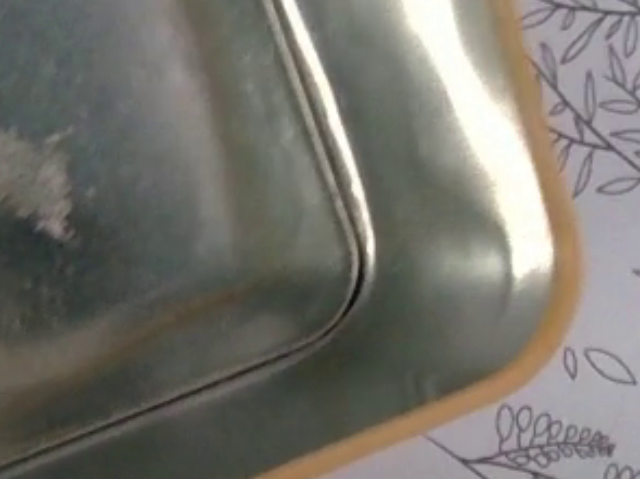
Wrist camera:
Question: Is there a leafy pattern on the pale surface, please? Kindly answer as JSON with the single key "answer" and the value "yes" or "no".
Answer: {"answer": "yes"}

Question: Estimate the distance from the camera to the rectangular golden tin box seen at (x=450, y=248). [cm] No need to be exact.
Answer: 13

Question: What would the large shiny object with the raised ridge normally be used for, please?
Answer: Storing or covering things

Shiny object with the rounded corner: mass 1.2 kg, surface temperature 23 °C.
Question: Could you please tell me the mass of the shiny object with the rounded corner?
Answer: The shiny object has a mass of 1.2 kg.

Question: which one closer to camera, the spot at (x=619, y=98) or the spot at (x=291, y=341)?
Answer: spot at (x=291, y=341)

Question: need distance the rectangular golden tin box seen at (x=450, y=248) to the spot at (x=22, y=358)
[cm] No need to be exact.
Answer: 6

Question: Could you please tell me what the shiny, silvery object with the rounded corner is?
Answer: A metal tin or tin lid

